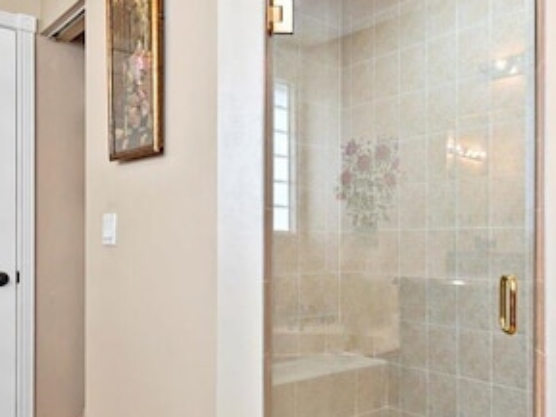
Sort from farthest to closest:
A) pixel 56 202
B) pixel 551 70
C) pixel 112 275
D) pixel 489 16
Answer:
pixel 56 202, pixel 112 275, pixel 489 16, pixel 551 70

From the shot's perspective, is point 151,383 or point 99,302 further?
point 99,302

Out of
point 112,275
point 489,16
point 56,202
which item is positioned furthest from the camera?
point 56,202

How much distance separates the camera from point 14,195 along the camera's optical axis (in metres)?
2.91

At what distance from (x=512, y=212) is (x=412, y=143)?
18.2 inches

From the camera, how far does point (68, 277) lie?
9.92 feet

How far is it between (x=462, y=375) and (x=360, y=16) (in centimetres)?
135

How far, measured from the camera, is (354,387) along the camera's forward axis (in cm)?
198

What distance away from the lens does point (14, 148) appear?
9.55 feet

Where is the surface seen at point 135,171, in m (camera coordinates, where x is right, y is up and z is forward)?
(-0.47, 0.12, 2.07)

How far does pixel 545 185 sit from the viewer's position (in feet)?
4.82

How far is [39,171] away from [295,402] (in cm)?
186

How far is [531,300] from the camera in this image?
1.54 metres

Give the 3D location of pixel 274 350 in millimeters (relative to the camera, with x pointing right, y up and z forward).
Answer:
(-4, -413, 1637)

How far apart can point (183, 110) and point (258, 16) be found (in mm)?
375

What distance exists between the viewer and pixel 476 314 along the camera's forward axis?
1.87 meters

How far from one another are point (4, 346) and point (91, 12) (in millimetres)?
1541

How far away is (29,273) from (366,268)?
1736 mm

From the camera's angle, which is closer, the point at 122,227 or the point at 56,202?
the point at 122,227

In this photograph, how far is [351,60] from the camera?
2.04m

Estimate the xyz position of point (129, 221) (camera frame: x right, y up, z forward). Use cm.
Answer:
(-49, -5, 209)

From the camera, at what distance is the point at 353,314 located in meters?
2.00

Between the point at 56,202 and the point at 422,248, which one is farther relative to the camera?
the point at 56,202
